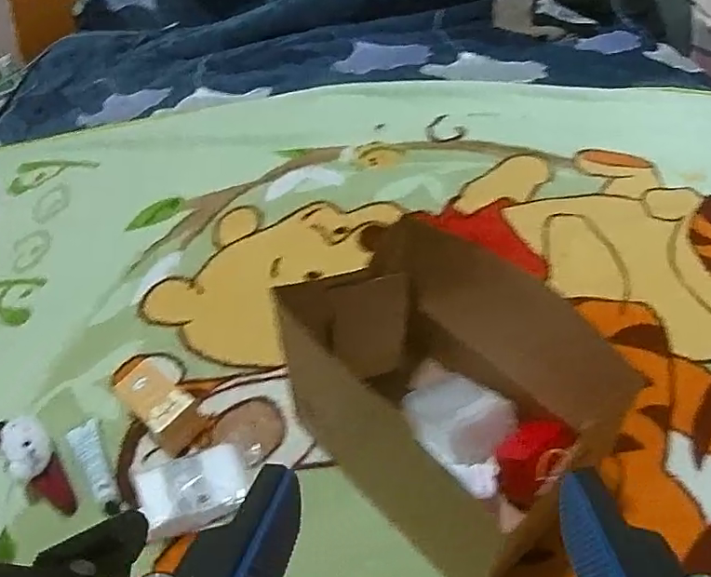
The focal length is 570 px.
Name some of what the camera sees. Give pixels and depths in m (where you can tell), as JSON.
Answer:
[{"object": "clear-wrapped white pack", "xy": [186, 485]}, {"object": "dark blue duvet", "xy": [344, 51], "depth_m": 1.183}, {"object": "open cardboard box", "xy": [389, 456], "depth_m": 0.355}, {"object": "orange carton", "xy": [155, 401], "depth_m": 0.500}, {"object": "small plush dog", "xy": [20, 447], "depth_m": 0.467}, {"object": "pale blue tube", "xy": [90, 452], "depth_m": 0.501}]

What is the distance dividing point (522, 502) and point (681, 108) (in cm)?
88.4

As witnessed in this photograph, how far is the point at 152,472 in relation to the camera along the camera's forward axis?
1.488 feet

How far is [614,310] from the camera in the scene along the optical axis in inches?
22.82

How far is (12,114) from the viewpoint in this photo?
3.943 ft

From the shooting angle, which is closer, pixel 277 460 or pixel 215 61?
pixel 277 460

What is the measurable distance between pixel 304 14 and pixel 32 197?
0.79m

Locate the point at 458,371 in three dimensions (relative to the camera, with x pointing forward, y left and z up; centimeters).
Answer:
(50.6, -9.2, -7.5)

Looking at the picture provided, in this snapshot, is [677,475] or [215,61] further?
[215,61]

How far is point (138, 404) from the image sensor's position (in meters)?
0.50

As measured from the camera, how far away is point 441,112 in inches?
36.46

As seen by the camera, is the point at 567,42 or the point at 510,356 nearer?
the point at 510,356

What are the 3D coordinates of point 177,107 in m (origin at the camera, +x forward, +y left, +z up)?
(1.068, 0.362, 0.361)

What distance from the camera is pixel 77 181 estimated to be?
0.90 metres

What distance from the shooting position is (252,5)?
1.56 m

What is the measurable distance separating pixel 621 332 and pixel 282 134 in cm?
60.8

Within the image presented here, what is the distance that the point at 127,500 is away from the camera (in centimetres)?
47.4

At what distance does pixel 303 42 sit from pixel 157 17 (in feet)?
2.05
